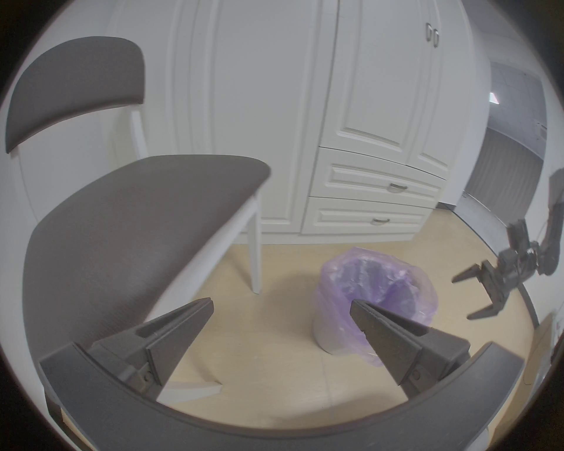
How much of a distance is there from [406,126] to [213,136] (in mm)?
670

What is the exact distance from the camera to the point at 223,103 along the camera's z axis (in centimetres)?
34.3

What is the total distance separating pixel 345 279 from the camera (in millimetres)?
328

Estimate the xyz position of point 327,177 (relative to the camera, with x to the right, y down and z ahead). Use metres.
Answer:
(0.163, -0.175, 0.516)

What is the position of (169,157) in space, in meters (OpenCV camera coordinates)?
(-0.244, -0.151, 0.271)

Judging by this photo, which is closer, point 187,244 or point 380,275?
point 187,244

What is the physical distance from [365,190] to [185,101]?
0.70 m

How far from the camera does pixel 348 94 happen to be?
34.4cm

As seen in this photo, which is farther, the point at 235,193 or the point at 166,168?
the point at 166,168

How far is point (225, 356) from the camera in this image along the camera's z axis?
33.6 cm

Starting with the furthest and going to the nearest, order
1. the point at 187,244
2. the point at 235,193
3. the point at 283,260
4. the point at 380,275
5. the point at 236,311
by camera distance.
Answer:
the point at 283,260 → the point at 236,311 → the point at 380,275 → the point at 235,193 → the point at 187,244

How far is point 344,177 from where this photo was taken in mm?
520

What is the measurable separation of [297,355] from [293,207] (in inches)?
19.84

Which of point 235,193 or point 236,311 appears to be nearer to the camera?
point 235,193

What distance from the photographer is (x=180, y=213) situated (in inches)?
4.68

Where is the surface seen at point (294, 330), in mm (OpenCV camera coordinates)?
(41, 327, 421)

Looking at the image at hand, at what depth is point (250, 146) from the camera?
1.415 feet

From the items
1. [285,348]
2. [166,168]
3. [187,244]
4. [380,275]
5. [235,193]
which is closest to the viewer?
[187,244]

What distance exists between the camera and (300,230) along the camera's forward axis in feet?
2.18

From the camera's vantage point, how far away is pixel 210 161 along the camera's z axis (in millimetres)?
239

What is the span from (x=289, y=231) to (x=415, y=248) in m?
0.84

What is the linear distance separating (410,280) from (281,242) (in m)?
0.53

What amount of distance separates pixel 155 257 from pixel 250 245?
287 mm
